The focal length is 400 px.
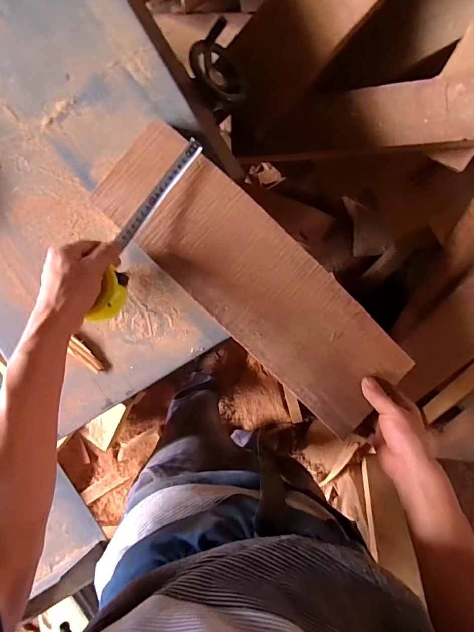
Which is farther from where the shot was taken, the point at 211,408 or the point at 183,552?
the point at 211,408

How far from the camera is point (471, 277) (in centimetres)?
83.4

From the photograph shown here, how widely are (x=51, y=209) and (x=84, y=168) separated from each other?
0.241 ft

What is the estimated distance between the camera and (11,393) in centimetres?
36.8

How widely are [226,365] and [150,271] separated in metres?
0.730

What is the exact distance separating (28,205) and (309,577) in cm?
54.7

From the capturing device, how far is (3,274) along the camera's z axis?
54.4 cm

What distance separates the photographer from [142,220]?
0.519 meters

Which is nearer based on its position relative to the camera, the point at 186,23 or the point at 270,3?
the point at 270,3

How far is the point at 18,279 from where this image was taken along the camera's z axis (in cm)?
54.4

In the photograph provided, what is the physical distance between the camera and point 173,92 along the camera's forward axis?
0.556 metres

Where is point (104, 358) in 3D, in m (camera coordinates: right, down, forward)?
(-0.187, 0.060, 0.555)

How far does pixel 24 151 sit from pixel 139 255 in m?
0.210

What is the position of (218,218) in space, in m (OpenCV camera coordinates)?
(-0.025, -0.133, 0.538)

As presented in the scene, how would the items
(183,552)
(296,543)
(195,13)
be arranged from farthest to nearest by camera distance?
1. (195,13)
2. (183,552)
3. (296,543)

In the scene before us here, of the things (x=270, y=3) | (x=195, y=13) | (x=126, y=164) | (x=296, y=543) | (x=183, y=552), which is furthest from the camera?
(x=195, y=13)

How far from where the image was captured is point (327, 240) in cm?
122.2

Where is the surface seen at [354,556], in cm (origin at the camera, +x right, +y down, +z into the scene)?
(9.8, 20.1, 33.0)

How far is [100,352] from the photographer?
1.816 feet

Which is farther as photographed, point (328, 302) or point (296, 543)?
point (328, 302)

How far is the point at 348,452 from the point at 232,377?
0.422 meters

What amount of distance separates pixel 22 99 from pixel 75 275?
0.296 m

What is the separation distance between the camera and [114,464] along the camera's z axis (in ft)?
4.106
